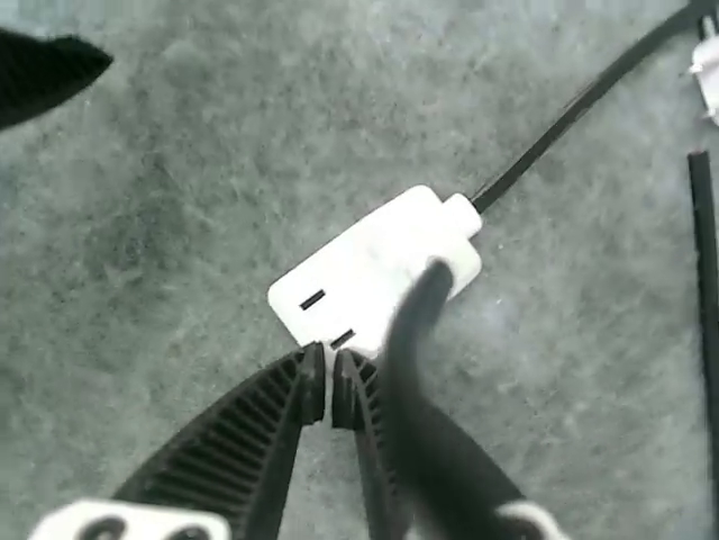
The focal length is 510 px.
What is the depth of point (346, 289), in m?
0.144
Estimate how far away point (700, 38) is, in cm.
16.5
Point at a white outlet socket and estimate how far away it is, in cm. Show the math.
Position in the image: (376, 264)
Edges: (296, 341), (475, 209)
Apparent size = √((475 - 296)² + (341 - 209)²) = 222 px
Physical size ≈ 6.6 cm
Distance = focal length · physical size / apparent size = 510 · 6.6 / 222 = 15.2 cm
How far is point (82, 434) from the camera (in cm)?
13.7
